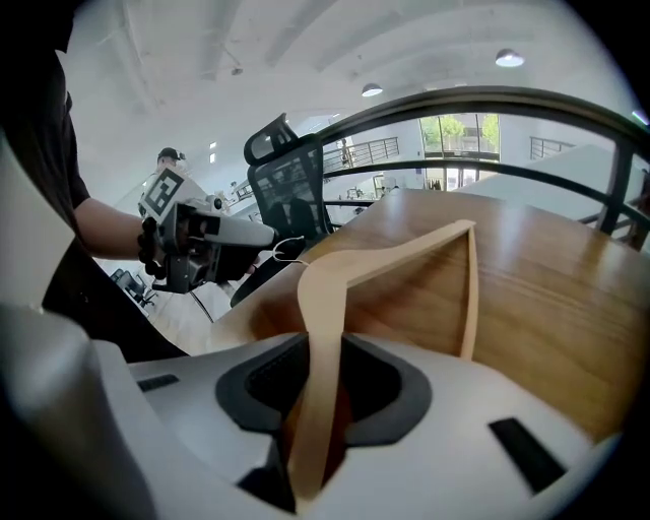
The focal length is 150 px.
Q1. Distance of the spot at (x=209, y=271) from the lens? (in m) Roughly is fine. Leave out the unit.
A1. 0.18

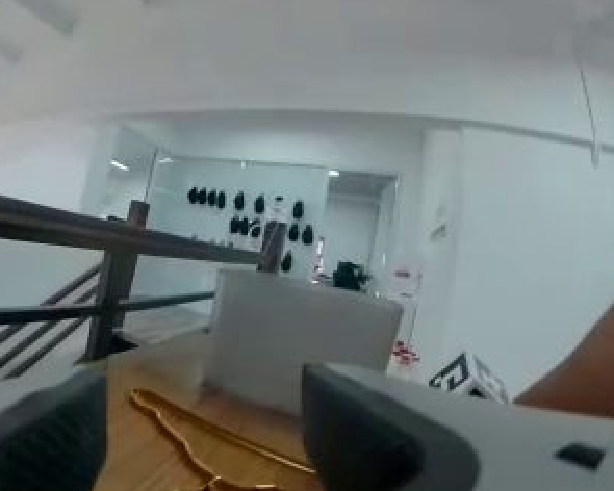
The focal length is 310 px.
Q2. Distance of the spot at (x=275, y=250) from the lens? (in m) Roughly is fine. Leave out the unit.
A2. 2.32

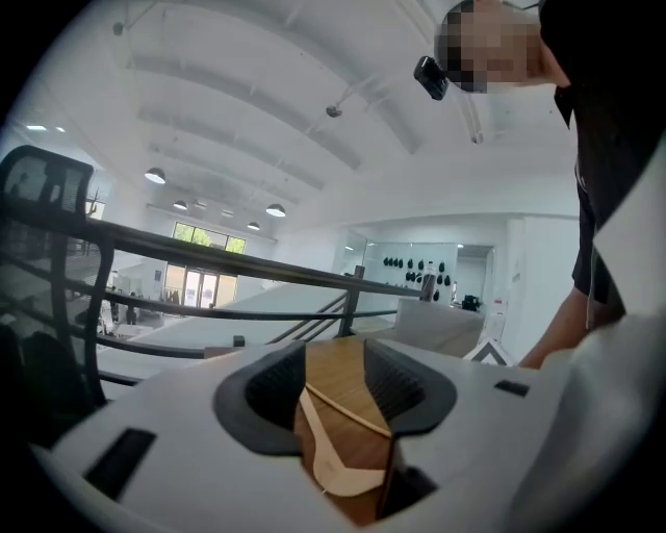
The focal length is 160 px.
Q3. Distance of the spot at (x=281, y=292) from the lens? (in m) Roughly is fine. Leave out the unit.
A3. 2.21

